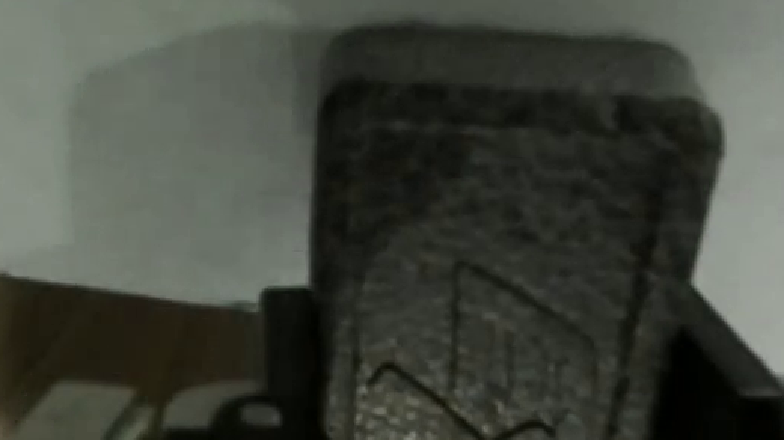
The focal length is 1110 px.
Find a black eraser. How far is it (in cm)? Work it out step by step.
Pixel: (520, 181)
Edge pixels: (313, 297), (673, 322)
Size in pixels = sqrt((673 - 313)**2 + (322 - 297)**2) = 361 px
True size ~ 4.3 cm
Depth = focal length * true size / size in pixels = 1110 * 4.3 / 361 = 13.2 cm
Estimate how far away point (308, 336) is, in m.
0.144
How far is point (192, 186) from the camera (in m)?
0.197
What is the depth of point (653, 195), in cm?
12.7
